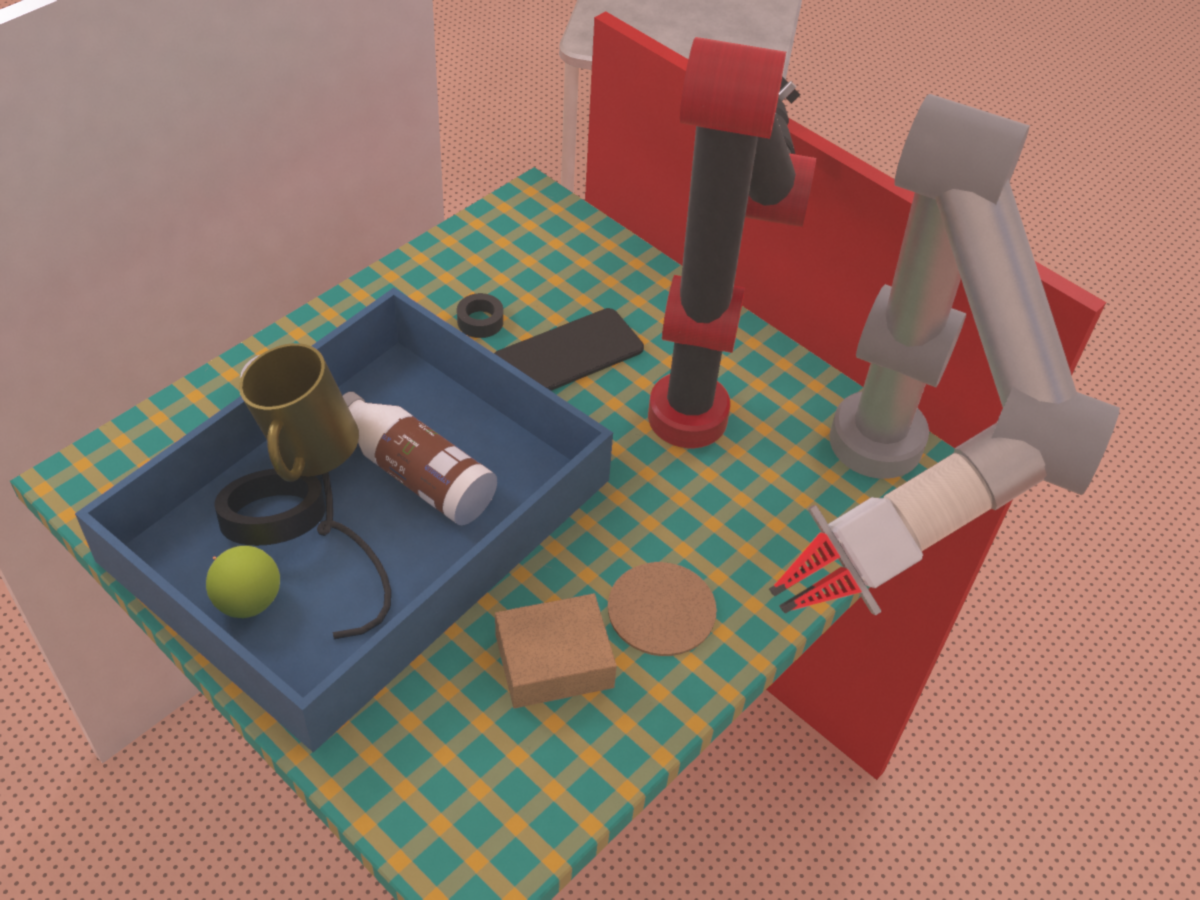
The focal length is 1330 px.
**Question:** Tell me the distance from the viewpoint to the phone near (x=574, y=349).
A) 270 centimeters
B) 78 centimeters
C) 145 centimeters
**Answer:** C

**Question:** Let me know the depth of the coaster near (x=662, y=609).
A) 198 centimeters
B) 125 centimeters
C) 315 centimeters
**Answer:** B

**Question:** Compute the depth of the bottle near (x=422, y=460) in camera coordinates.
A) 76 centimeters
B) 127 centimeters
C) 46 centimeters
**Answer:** B

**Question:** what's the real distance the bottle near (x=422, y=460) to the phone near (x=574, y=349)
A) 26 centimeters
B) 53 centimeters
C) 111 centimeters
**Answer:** A

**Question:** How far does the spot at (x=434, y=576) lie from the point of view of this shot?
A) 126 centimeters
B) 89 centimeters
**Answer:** A

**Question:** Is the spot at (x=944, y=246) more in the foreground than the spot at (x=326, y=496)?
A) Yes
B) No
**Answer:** A

